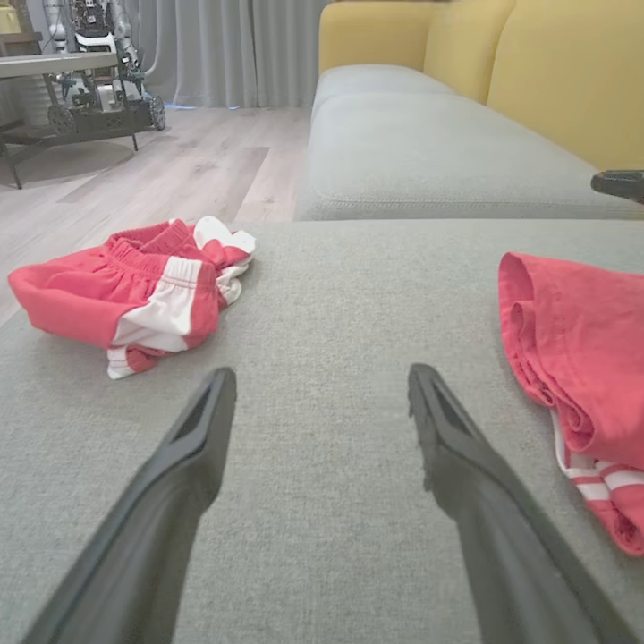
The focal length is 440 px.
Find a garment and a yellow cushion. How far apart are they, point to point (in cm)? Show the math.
Garment: at (130, 296), depth: about 27.6 cm
Yellow cushion: at (456, 47), depth: about 182.5 cm
Difference in the image plane: about 130.1 cm
Depth difference = 182.5 - 27.6 = 154.9 cm
Total distance = sqrt(difference in the image plane^2 + depth difference^2) = sqrt(130.1^2 + 154.9^2) = 202.3 cm
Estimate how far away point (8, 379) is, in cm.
30.0
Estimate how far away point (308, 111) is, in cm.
316.9
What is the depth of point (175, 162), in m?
2.10
